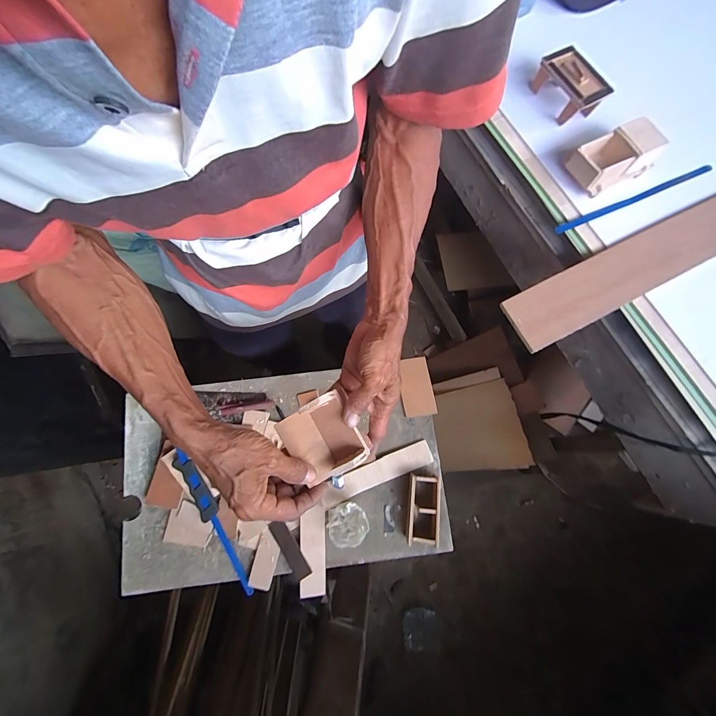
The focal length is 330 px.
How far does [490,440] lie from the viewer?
3.277 ft

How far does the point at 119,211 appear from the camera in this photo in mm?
230

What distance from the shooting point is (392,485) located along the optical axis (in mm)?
604

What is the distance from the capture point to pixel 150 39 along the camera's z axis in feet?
0.485

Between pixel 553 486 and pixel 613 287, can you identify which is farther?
pixel 553 486

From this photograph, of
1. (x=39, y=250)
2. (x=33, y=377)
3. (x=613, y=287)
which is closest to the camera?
(x=39, y=250)

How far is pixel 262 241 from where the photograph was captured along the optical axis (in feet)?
1.151

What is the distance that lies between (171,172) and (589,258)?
22.65 inches

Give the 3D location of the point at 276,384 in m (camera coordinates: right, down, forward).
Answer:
(-0.162, 0.053, 0.651)

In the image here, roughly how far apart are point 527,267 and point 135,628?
1374 millimetres

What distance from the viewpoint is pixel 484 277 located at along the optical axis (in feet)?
3.714

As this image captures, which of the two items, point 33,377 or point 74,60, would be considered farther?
point 33,377

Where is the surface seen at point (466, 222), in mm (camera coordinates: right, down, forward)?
(371, -466, 1130)

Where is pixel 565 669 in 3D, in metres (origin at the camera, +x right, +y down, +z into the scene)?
(0.594, 0.890, 0.943)

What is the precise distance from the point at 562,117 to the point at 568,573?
1244 mm

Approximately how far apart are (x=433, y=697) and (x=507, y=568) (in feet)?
1.431

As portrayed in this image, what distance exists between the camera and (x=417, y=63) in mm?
235

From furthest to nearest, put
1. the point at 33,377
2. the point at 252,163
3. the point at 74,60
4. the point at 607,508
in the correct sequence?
the point at 607,508
the point at 33,377
the point at 252,163
the point at 74,60

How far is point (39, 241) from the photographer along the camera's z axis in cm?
24.6

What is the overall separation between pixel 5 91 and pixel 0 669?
107.9 cm

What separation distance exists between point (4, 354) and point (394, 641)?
1.262 meters

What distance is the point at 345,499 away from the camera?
59.2 cm
